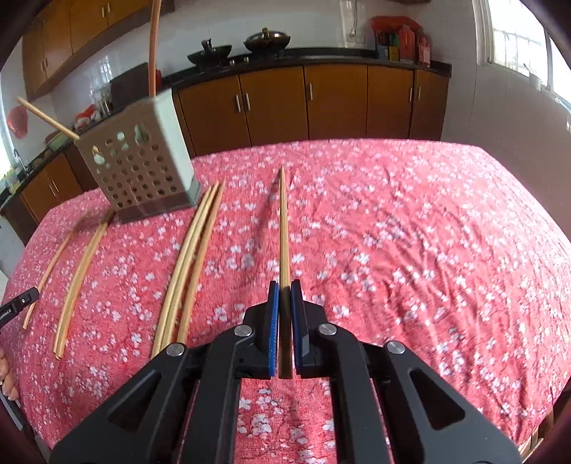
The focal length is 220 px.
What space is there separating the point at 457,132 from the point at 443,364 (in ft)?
6.090

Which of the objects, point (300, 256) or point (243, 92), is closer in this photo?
point (300, 256)

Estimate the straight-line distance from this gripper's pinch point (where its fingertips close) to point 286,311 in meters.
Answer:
0.022

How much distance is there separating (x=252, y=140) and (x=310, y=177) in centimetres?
120.2

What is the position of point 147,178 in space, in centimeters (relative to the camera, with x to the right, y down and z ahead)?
(-16.5, -6.3, 22.2)

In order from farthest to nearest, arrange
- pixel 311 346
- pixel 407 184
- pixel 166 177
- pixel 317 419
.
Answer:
pixel 407 184 → pixel 166 177 → pixel 317 419 → pixel 311 346

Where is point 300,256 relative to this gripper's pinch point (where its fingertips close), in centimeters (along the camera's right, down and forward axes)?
(1.2, -1.5, 6.3)

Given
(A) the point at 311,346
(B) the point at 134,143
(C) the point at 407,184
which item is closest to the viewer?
(A) the point at 311,346

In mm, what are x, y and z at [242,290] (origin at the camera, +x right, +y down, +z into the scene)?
(-34, 48, 173)

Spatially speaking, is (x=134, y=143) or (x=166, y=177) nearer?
(x=134, y=143)

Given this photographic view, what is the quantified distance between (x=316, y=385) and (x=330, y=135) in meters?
1.495

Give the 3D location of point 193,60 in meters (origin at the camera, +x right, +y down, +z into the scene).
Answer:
(-0.615, -1.152, 1.046)

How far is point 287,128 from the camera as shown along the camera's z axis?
1307 millimetres

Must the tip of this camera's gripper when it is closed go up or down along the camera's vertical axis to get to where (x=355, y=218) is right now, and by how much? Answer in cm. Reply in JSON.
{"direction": "up", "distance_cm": 5.0}

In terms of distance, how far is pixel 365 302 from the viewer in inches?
6.02

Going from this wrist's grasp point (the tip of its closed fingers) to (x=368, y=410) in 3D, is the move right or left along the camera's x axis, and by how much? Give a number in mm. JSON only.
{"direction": "right", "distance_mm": 19}

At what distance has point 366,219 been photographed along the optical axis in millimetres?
219

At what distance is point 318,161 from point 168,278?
25.1 centimetres

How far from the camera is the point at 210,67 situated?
3.678ft

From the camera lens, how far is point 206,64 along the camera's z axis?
108.8 centimetres

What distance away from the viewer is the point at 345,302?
0.155 meters

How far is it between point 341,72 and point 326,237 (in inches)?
52.67

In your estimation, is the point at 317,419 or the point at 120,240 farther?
the point at 120,240

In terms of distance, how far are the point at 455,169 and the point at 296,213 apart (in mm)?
300

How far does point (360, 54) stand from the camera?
134.5cm

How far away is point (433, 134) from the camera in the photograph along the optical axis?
1.382m

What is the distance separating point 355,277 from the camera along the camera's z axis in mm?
169
